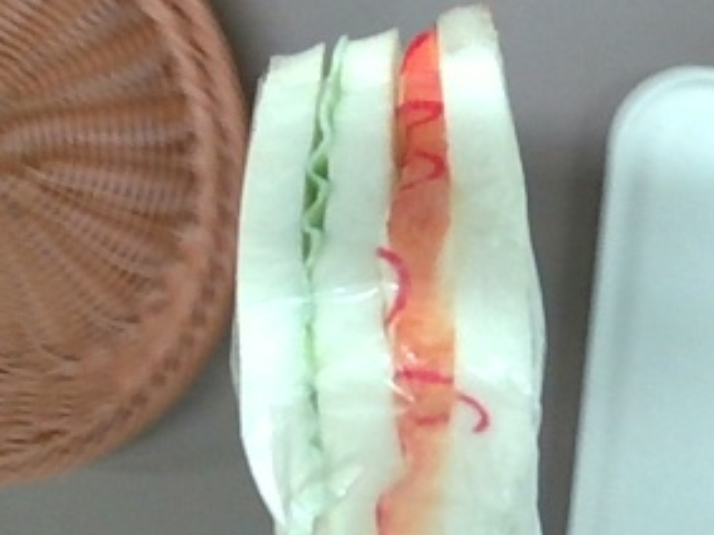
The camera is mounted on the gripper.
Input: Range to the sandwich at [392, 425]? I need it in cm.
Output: 14.1
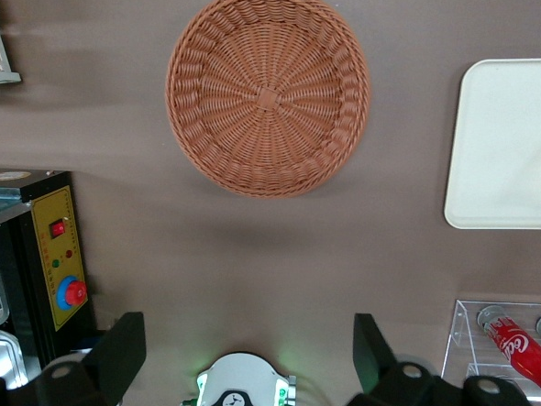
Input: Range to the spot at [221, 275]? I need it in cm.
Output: 66.7
